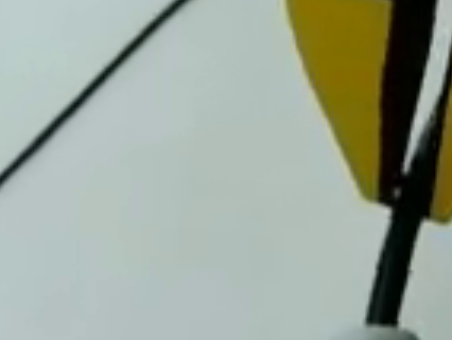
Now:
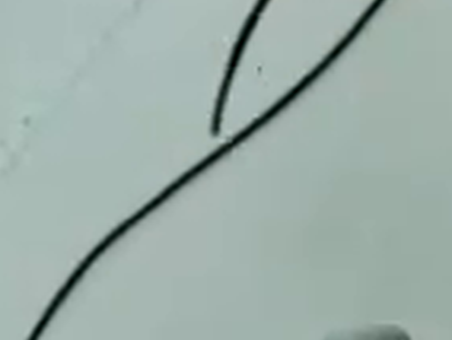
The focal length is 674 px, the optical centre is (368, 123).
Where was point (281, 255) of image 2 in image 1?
[39, 289]
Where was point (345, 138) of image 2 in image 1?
[89, 159]
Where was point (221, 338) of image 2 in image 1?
out of view
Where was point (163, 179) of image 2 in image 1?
out of view
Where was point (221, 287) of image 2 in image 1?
out of view
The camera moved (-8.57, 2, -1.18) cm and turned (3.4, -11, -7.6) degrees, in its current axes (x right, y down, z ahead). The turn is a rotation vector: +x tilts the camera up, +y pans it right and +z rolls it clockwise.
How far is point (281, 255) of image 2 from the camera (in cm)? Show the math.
Match in image 1: (39, 289)
Lens distortion: too large to triangulate
Depth by eye ≈ 39.9 cm
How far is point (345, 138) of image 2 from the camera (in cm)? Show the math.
Match in image 1: (89, 159)
Lens distortion: too large to triangulate
Depth by eye ≈ 44.1 cm
